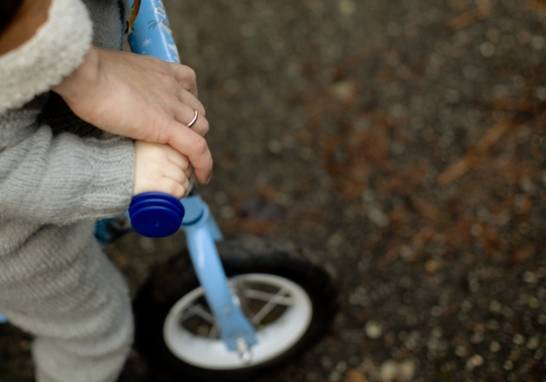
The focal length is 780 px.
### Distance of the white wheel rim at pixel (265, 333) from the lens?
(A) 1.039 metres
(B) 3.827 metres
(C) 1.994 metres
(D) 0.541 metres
(A) 1.039 metres

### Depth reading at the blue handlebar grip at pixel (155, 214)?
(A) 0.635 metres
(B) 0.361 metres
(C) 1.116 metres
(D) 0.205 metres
(A) 0.635 metres

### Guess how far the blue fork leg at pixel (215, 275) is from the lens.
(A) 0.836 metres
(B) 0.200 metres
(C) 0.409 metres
(A) 0.836 metres

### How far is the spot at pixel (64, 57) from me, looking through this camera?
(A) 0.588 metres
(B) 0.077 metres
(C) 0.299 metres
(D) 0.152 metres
(A) 0.588 metres

